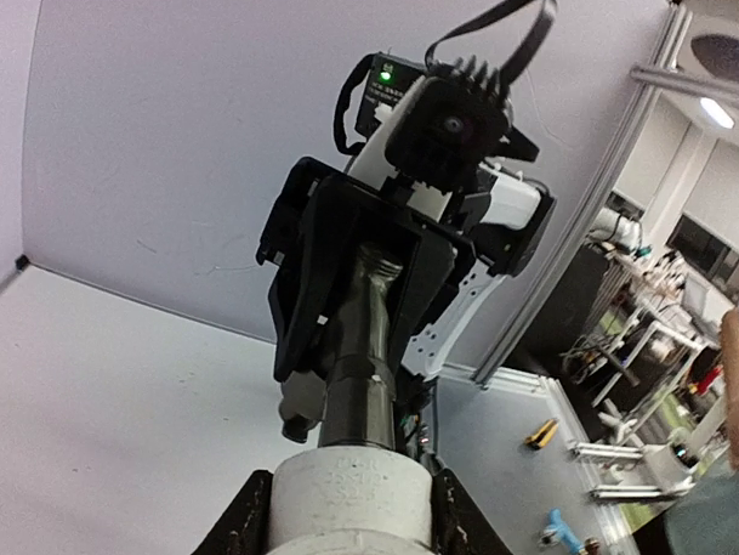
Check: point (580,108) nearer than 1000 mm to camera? Yes
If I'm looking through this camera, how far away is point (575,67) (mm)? 575 mm
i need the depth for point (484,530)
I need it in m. 0.066 m
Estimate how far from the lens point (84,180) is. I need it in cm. 61.3 cm
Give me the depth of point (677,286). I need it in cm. 223.7 cm
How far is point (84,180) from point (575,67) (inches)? 34.8 in
